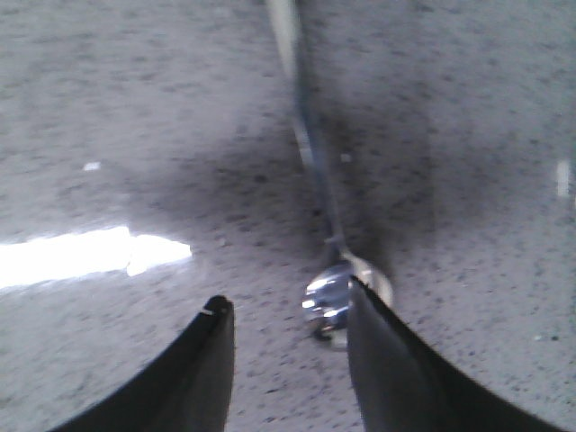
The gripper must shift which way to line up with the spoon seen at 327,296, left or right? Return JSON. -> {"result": "right"}
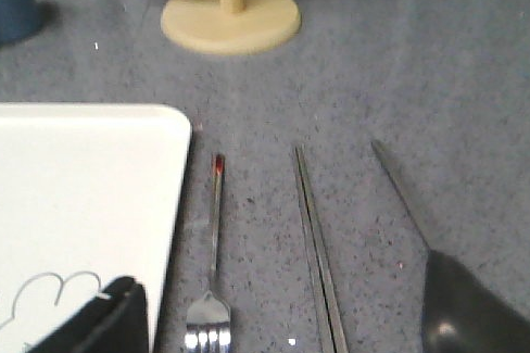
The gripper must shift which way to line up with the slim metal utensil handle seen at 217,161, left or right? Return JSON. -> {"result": "left"}
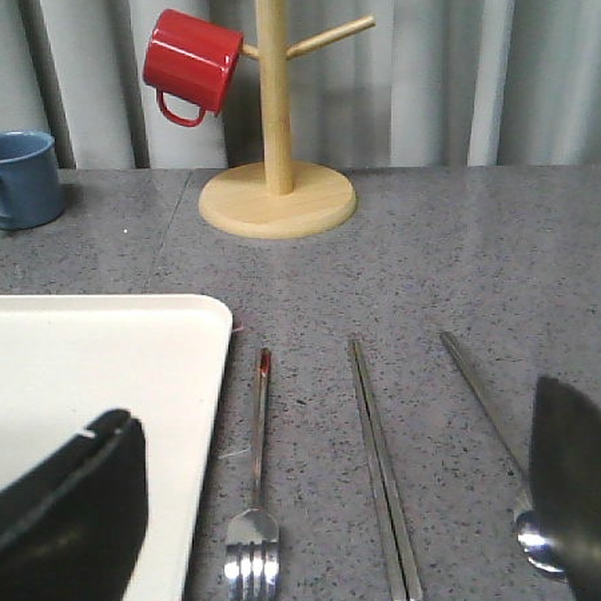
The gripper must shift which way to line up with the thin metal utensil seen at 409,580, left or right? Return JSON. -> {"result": "right"}
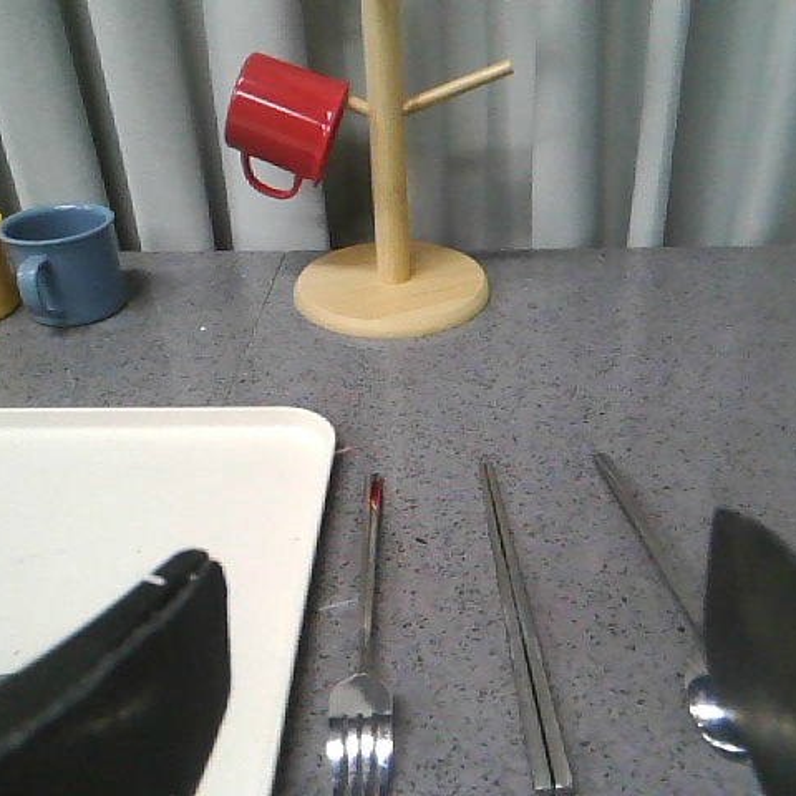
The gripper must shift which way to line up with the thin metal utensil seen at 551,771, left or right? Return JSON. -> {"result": "right"}
